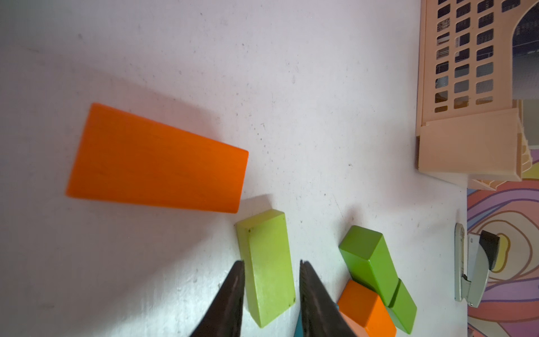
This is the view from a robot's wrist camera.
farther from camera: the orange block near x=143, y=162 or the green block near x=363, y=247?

the green block

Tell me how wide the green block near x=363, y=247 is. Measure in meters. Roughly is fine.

around 0.04 meters

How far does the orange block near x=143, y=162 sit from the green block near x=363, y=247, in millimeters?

around 178 millimeters

